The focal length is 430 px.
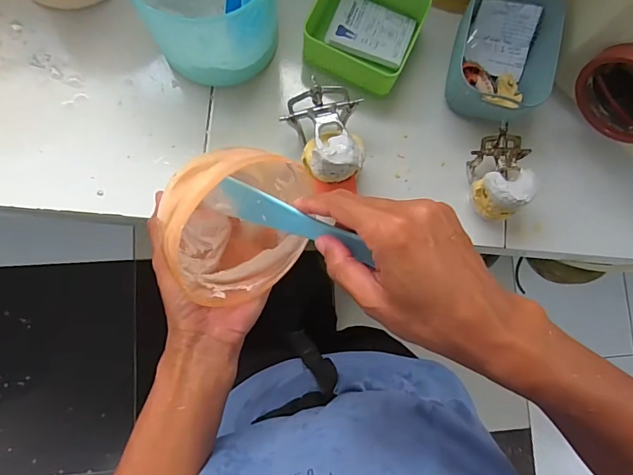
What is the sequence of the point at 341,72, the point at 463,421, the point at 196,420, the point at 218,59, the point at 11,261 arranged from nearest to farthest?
1. the point at 196,420
2. the point at 463,421
3. the point at 218,59
4. the point at 341,72
5. the point at 11,261

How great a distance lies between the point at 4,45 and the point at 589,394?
27.83 inches

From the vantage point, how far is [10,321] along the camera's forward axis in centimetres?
135.5

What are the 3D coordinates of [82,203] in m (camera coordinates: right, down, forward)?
(-0.281, -0.042, 0.541)

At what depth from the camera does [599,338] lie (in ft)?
4.818

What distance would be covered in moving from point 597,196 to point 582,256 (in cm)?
10.2

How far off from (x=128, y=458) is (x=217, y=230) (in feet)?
0.598

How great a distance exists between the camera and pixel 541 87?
1.698 ft

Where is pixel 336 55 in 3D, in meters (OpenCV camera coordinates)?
(0.027, -0.234, 0.547)

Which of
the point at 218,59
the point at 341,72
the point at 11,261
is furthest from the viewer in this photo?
the point at 11,261

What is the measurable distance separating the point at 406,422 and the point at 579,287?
4.542ft

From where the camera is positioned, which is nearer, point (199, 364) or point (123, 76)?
point (199, 364)

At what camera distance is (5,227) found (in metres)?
1.361

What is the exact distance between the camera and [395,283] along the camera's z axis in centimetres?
24.0

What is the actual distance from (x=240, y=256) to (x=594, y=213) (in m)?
0.554

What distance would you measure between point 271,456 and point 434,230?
0.246 metres

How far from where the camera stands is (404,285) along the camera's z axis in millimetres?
237

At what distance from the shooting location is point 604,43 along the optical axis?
471mm

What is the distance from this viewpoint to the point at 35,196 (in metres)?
0.536

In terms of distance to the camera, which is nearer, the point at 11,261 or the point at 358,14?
the point at 358,14

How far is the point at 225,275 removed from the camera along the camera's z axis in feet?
1.184

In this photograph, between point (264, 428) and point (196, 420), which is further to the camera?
point (264, 428)

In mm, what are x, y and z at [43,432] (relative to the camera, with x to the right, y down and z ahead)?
(-785, 563, 1322)
